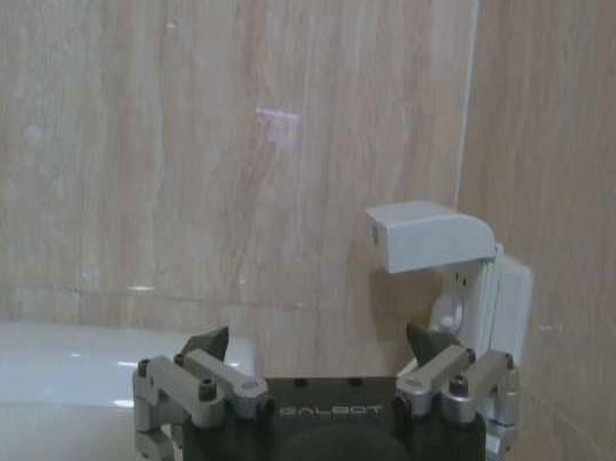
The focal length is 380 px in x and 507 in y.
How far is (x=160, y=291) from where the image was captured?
1.448ft

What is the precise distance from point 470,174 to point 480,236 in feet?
0.480

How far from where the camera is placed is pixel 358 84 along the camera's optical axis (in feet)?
1.477

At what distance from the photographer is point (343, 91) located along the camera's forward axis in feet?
1.470

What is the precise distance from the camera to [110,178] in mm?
417

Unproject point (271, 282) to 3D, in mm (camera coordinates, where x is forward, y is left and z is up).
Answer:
(447, 43, -47)

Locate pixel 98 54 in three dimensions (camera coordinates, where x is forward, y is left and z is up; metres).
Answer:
(0.413, 0.235, 0.148)

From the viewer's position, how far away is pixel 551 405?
35.6 cm

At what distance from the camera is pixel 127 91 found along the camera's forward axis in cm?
41.7

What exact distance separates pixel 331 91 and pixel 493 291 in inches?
9.56

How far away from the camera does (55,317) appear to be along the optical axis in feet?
1.426

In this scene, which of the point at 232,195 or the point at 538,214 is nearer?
the point at 538,214

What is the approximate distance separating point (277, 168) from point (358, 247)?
120 mm

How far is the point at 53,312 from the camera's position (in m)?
0.434

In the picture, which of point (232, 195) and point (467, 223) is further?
point (232, 195)

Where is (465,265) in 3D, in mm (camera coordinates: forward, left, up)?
(390, -165, -28)

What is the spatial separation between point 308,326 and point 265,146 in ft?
0.563

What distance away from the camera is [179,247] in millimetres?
432

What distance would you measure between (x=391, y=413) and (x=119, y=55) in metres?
0.424

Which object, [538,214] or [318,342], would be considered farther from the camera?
[318,342]

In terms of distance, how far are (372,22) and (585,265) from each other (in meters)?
0.298
